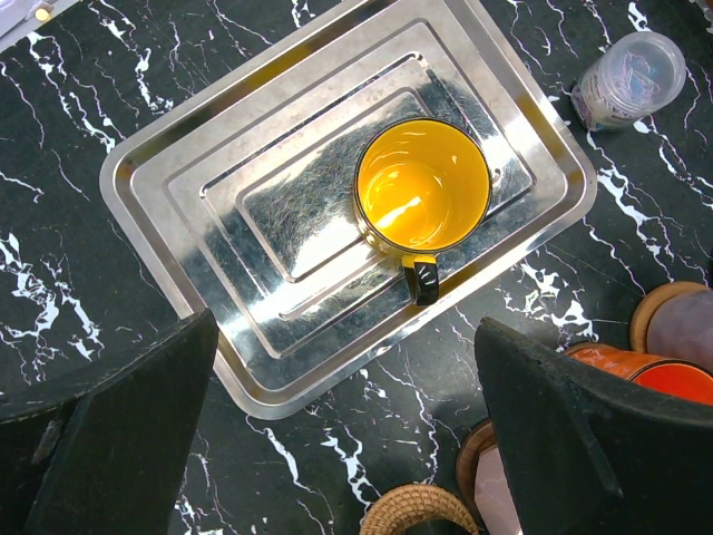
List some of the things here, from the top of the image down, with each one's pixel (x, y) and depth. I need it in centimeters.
clear plastic jar: [642, 73], 32.3 cm
yellow mug: [421, 186], 35.7 cm
silver metal tray: [236, 202], 36.1 cm
round wooden coaster: [647, 308], 35.7 cm
orange mug: [677, 378], 27.3 cm
round wooden coaster: [481, 438], 34.9 cm
woven wicker basket: [401, 508], 34.8 cm

